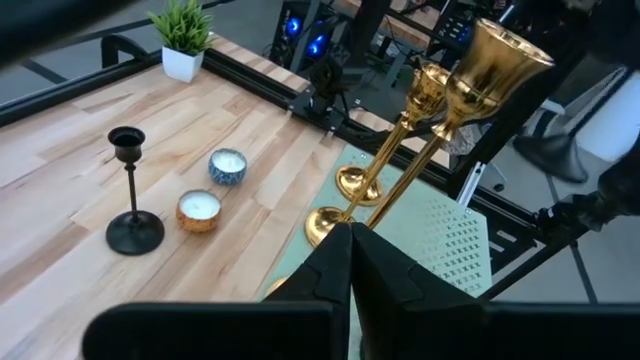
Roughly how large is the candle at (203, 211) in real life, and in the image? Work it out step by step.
Real span ≈ 6.1 cm
Edge pixels: (176, 211), (220, 211)
Span in the image = 220 − 176 = 44 px
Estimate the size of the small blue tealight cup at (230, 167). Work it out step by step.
Real span ≈ 6.1 cm
Edge pixels: (209, 162), (245, 171)
Span in the image = √((245 − 209)² + (171 − 162)²) = 37 px
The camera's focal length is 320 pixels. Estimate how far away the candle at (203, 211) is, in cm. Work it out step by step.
Distance from the camera = focal length × real span / span in the image = 320 × 6.1 / 44 = 44.4 cm
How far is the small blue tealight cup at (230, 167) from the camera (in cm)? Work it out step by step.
Distance from the camera = focal length × real span / span in the image = 320 × 6.1 / 37 = 52.8 cm
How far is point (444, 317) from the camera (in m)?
0.04
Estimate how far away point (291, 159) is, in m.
0.69
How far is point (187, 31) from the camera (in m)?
0.67
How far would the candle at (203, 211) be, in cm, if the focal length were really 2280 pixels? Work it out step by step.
Distance from the camera = focal length × real span / span in the image = 2280 × 6.1 / 44 = 316.1 cm
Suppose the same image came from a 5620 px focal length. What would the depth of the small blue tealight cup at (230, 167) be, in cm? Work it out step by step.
Distance from the camera = focal length × real span / span in the image = 5620 × 6.1 / 37 = 926.5 cm
